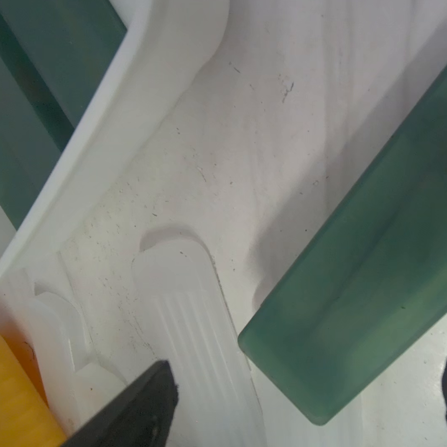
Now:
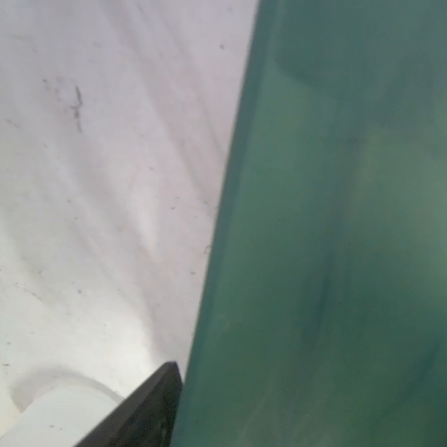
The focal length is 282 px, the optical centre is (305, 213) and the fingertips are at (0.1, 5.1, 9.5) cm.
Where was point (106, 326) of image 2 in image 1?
[233, 209]
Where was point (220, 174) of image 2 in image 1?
[341, 146]
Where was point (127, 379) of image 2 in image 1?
[225, 249]
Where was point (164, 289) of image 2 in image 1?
[279, 198]
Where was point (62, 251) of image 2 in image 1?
[236, 157]
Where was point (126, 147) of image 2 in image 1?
[301, 116]
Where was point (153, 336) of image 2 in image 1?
[257, 225]
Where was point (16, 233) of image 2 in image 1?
[217, 139]
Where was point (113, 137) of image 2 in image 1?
[297, 110]
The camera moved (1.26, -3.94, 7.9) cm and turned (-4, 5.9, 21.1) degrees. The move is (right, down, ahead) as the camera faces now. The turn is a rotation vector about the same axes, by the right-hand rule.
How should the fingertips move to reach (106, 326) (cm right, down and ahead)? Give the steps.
Match in image 1: (233, 209)
Lens distortion: small
Corrected for the turn = (233, 209) rotated by (4, -5.9, -21.1) degrees = (202, 222)
Shift in y = 222 - 326 = -104 px
Pixels from centre = 222 - 213 = 9 px
Depth = (focal length · move down - pixels from centre · move ahead) / shift = (282 · (-3.94) - 9 · 7.9) / (-104) = (-1111.08 - 71.1) / (-104) = -1182.18 / (-104) = 11.4 cm
Right of the camera ≈ -8.1 cm
Down from the camera ≈ 4.2 cm
From the fingertips = (right, down, depth) - fingertips = (-8.1, 4.2, 11.4) - (0.1, 5.1, 9.5) = (-8.2, -0.9, 1.9) cm
Between the fingers? no
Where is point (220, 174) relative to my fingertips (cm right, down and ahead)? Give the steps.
Match in image 1: (341, 146)
Lens distortion: small
Corrected for the turn = (341, 146) rotated by (4, -5.9, -21.1) degrees = (282, 122)
Shift in x = 282 - 220 = 62 px
Pixels from centre = 282 - 305 = -23 px
Depth = (focal length · move right - pixels from centre · move ahead) / shift = (282 · 1.26 - (-23) · 7.9) / 62 = (355.32 - (-181.7)) / 62 = 537.02 / 62 = 8.7 cm
Right of the camera = (x - centre x) · depth / focal length = (220 - 305) · 8.7 / 282 = -2.6 cm
Down from the camera = (y - centre y) · depth / focal length = (174 - 213) · 8.7 / 282 = -1.2 cm
From the fingertips = (right, down, depth) - fingertips = (-2.6, -1.2, 8.7) - (0.1, 5.1, 9.5) = (-2.7, -6.3, -0.8) cm
Between the fingers? no
